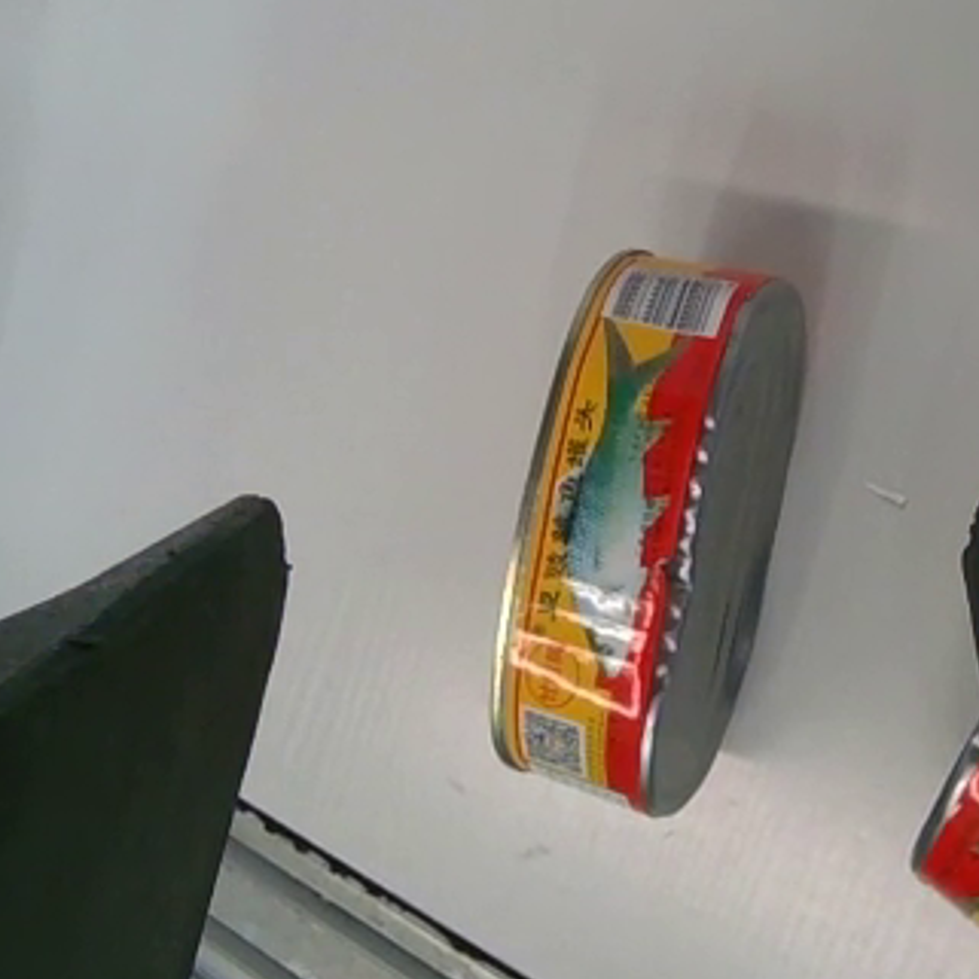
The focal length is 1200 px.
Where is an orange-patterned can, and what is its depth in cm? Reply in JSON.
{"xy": [651, 498], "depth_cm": 28.6}
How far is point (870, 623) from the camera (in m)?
0.330
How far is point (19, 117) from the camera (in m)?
0.497
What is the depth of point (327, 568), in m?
0.409
